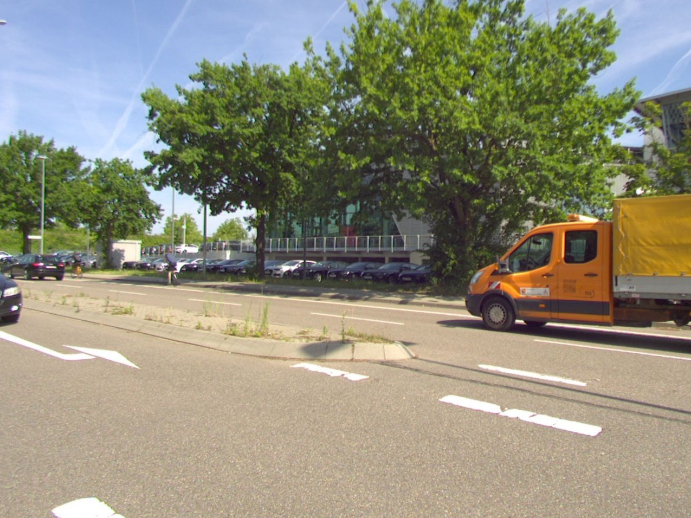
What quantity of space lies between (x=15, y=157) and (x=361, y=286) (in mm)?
48127

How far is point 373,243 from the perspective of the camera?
46.4 metres

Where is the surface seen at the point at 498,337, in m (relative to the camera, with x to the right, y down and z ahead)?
(2.86, 1.43, 9.97)

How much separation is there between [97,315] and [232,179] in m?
15.3

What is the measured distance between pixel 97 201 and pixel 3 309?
32681mm

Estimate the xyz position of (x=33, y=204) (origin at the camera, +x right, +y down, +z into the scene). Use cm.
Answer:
(-3032, -521, 5445)

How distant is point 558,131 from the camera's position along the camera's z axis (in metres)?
18.2

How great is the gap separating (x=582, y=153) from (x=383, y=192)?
28.4ft

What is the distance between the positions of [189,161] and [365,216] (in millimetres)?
8714

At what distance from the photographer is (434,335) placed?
33.4ft

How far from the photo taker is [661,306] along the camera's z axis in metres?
9.58

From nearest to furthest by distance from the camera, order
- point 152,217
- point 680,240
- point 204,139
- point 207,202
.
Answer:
point 680,240, point 204,139, point 207,202, point 152,217

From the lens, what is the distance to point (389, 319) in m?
13.0

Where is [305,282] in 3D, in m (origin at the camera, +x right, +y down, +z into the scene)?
(-2.20, 1.26, 30.92)

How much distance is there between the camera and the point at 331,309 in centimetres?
1603

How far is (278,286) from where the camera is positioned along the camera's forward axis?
27026 millimetres

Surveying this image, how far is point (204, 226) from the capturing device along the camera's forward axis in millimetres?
31607

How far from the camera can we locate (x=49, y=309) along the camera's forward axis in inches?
507

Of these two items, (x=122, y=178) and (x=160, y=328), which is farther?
(x=122, y=178)

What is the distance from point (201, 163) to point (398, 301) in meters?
12.1

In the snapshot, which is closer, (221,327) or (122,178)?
(221,327)

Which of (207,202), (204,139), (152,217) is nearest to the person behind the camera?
(204,139)

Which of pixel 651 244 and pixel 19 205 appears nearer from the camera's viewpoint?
pixel 651 244
